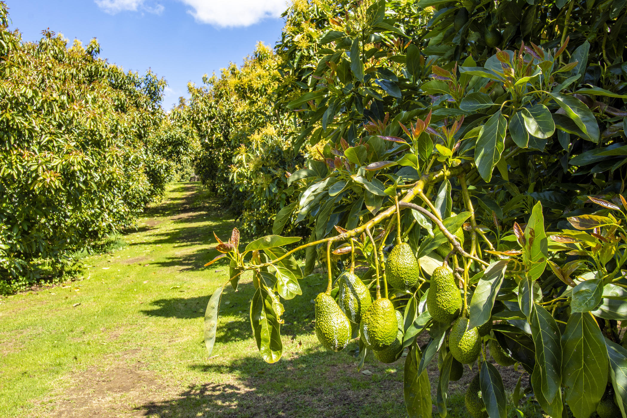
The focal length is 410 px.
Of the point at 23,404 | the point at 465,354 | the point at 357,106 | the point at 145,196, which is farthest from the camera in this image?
the point at 145,196

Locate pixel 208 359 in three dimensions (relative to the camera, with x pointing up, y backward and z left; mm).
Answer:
(-1925, -5246, 1351)

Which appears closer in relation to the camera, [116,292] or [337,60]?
[337,60]

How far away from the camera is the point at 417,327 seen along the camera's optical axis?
0.93m

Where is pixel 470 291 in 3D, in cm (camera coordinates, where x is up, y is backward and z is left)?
(-20, -99, -38)

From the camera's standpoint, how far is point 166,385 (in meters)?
4.71

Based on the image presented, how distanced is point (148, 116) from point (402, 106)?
17.5m

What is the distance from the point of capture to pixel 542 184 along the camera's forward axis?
7.19 feet

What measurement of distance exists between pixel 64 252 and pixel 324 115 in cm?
931

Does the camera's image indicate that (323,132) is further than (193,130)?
No

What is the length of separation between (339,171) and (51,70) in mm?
10446

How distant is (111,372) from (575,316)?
218 inches

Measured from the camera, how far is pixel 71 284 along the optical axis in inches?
369

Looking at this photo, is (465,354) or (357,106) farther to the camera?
(357,106)

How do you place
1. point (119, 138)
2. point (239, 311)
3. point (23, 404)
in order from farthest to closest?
point (119, 138), point (239, 311), point (23, 404)

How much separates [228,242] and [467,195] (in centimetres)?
65

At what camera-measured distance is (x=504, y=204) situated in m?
2.06

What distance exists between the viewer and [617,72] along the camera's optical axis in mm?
1657

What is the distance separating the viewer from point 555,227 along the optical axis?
6.15 feet

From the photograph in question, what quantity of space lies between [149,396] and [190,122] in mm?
11977

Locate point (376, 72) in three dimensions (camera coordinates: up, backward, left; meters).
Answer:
(0.80, -2.41, -0.37)

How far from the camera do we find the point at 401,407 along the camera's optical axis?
3828 millimetres

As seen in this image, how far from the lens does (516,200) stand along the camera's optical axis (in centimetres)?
173
